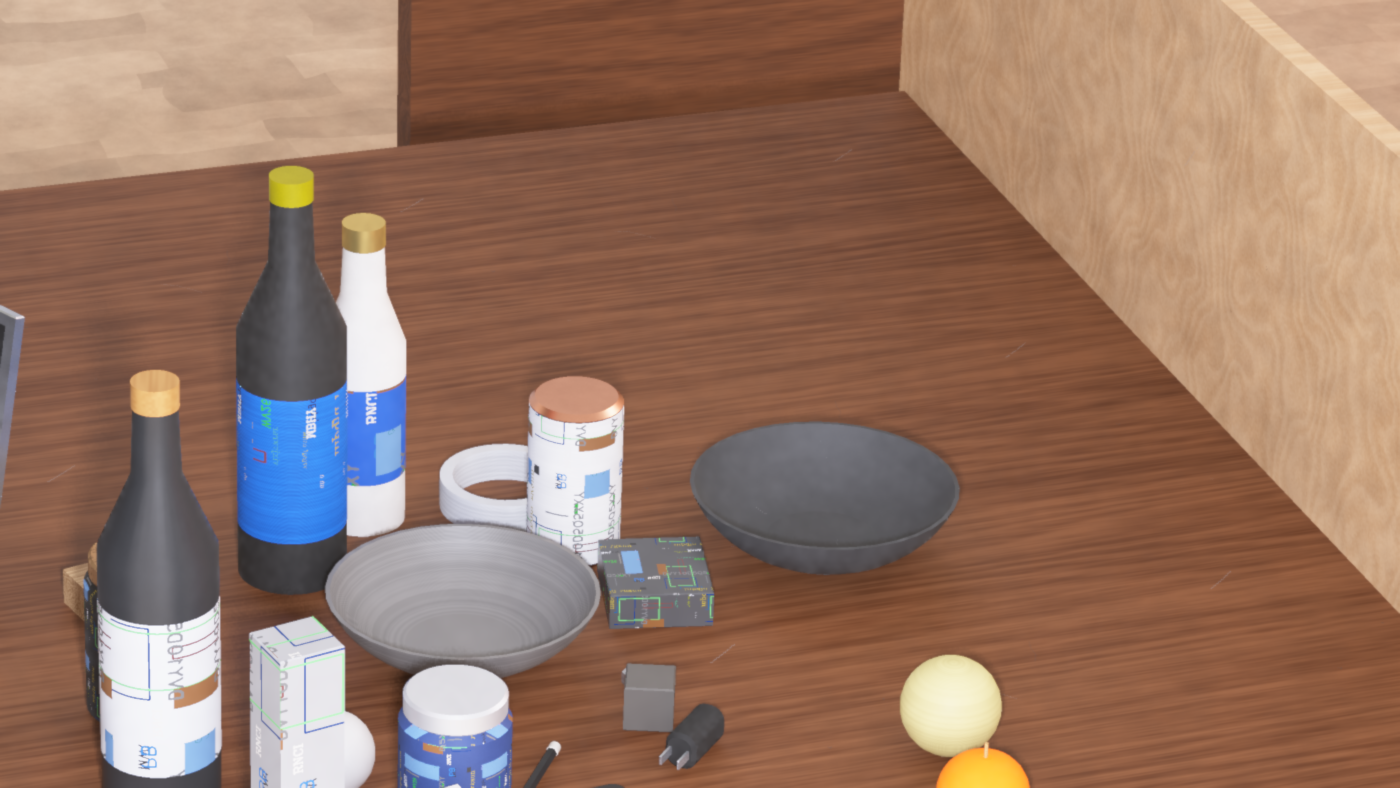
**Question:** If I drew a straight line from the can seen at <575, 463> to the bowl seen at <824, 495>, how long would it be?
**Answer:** 22 cm

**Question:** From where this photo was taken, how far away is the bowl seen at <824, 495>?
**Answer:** 346 cm

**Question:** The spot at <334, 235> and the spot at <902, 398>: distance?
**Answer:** 51 cm

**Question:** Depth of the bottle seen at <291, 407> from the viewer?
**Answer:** 326 cm

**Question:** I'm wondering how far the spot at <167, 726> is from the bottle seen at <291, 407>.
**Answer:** 32 cm

